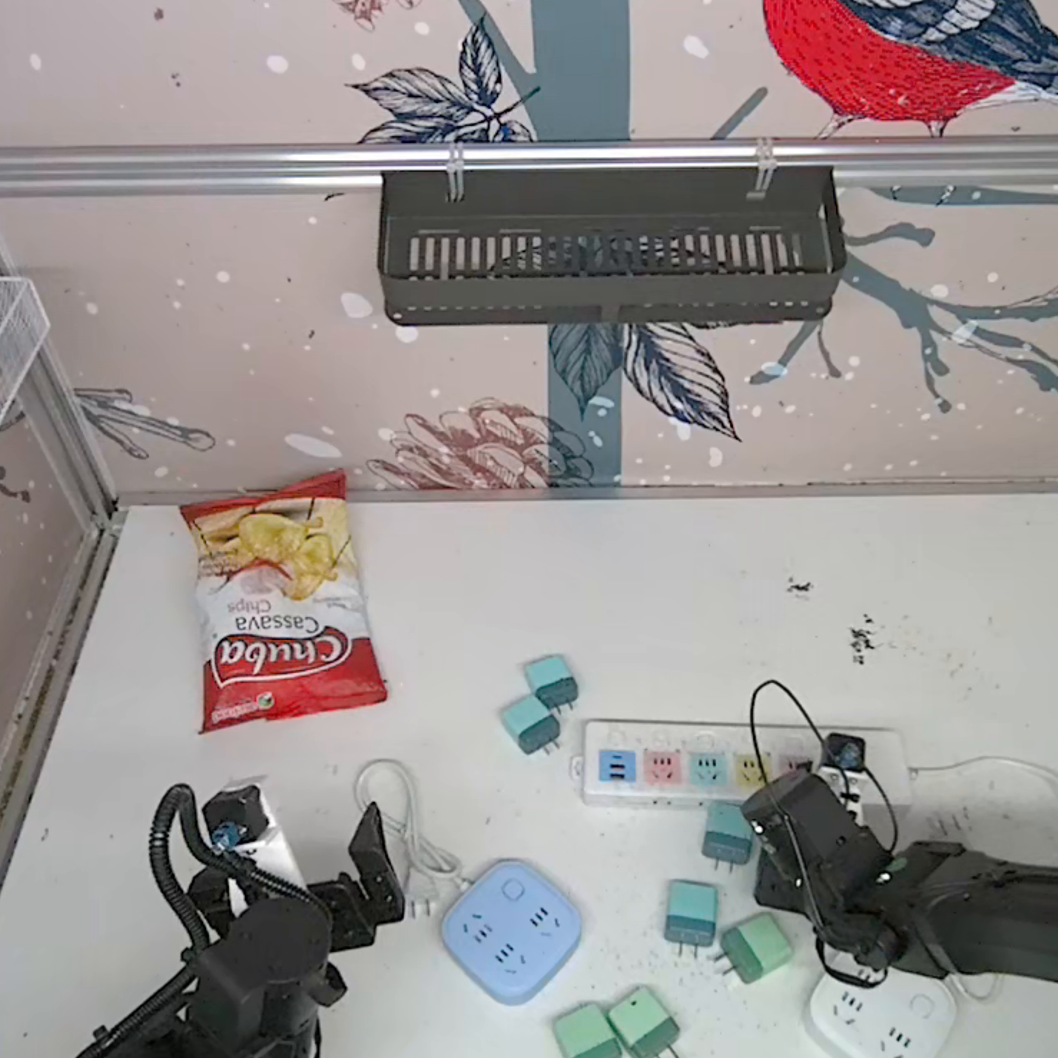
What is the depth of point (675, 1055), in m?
0.822
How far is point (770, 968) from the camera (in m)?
0.862
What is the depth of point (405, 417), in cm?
120.4
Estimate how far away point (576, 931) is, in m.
0.877
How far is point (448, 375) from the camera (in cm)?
115.4
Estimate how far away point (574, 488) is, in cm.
127.0
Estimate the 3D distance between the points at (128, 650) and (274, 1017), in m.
0.612
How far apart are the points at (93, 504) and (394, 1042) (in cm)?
74.4
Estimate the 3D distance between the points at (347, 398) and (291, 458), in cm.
11.4
